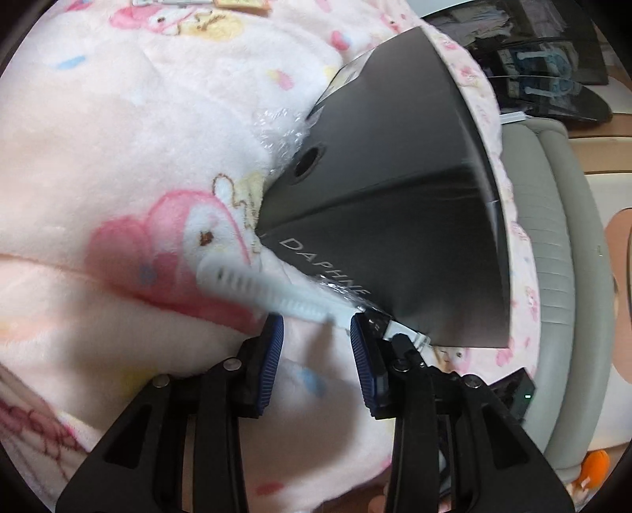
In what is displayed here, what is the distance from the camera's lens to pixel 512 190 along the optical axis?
67.8cm

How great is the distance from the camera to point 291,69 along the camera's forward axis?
0.459 feet

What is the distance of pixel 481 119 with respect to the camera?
58.6cm

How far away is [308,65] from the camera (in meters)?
0.156

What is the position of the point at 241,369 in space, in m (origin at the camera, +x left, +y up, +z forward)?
(0.026, -0.039, 0.078)

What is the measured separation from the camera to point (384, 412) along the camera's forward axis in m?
0.070

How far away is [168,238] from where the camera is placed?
0.244 feet

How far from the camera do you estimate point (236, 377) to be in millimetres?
75

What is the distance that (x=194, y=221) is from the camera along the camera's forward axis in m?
0.082

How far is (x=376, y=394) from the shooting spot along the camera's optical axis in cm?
7.3
